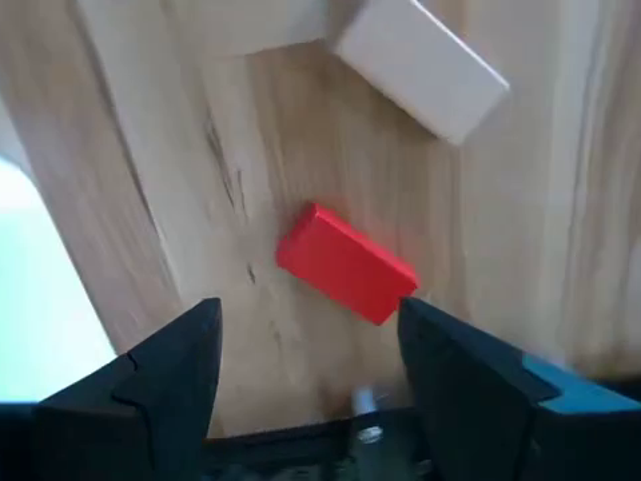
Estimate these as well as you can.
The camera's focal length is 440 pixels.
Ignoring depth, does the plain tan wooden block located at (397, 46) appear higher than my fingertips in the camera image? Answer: Yes.
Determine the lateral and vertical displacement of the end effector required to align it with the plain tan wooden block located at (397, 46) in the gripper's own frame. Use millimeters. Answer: Right 35 mm and up 67 mm.
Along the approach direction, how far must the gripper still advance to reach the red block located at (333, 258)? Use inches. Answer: Approx. 3.3 in.
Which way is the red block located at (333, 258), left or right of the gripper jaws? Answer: Right.
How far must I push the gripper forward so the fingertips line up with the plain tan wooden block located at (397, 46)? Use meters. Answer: Approx. 0.078 m.
